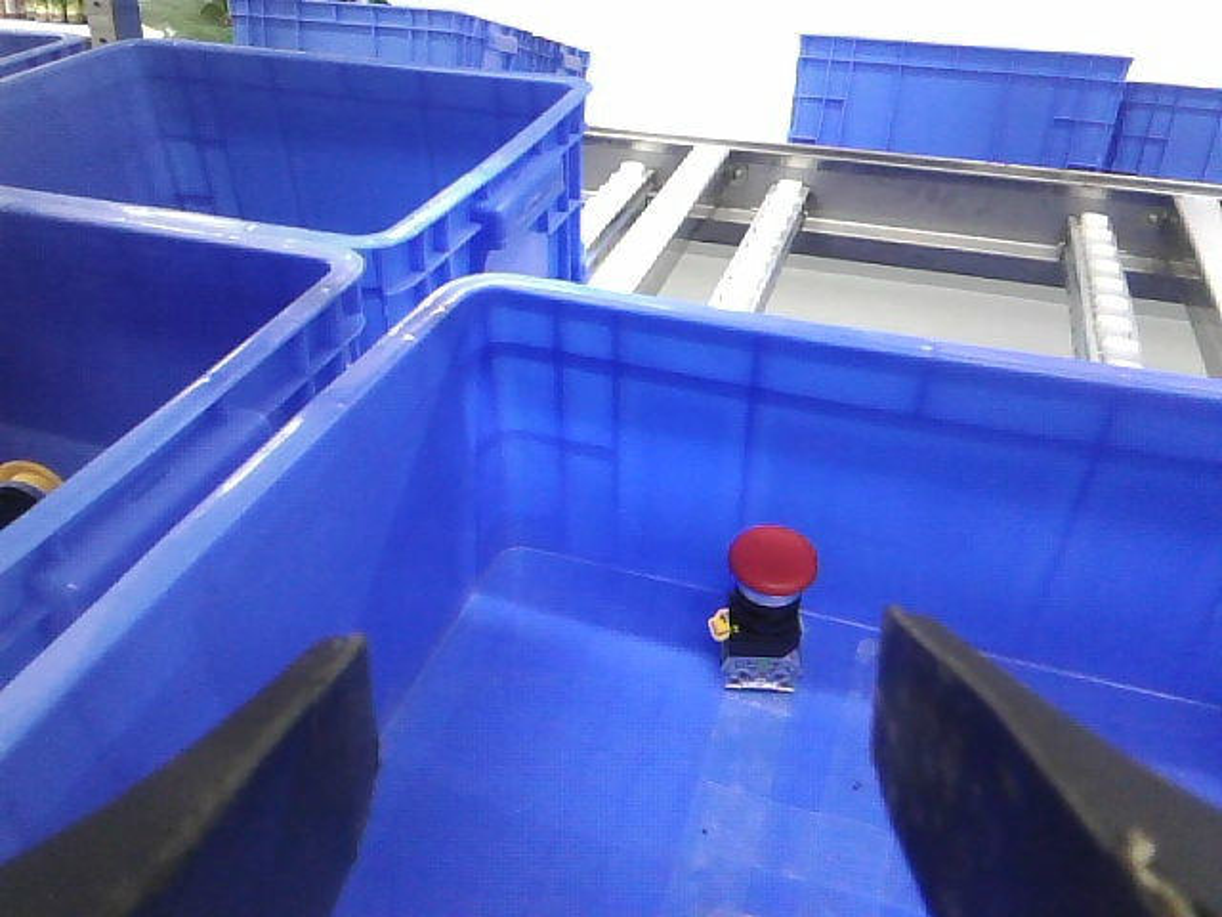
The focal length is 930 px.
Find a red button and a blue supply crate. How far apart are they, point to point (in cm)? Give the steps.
Red button: pixel (774, 562), depth ~ 38.8 cm
Blue supply crate: pixel (902, 96), depth ~ 112.3 cm
Gap across the image ~ 53.4 cm
Depth gap = 112.3 - 38.8 = 73.5 cm
Straight-line distance = sqrt(gap across the image**2 + depth gap**2) = sqrt(53.4**2 + 73.5**2) = 90.9 cm
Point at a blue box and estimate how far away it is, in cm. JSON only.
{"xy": [1169, 125], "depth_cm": 123.6}
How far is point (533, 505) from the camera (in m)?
0.482
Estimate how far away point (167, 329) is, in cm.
50.2
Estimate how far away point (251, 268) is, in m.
0.452
